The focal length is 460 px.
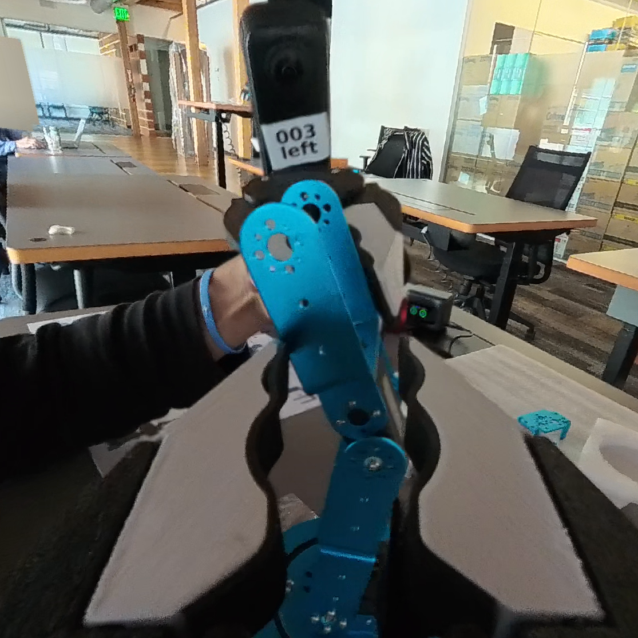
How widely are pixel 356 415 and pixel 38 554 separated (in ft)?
0.37

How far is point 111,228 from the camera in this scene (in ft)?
4.34

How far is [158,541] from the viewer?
0.07 m

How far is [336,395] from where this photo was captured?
16.2cm

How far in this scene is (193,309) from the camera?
0.37m

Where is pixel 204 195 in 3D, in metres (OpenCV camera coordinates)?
(-0.423, -0.434, 1.887)

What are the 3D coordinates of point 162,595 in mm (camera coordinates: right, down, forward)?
(-22, 39, 61)

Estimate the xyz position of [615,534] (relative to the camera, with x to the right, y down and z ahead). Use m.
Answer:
(0.047, 0.035, 0.065)

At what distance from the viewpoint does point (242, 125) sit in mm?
5078

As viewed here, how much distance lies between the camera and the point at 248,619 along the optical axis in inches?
2.59

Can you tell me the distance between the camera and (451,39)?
17.478ft

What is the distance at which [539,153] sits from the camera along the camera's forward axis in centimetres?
264.5

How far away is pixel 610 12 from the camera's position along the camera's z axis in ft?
13.16
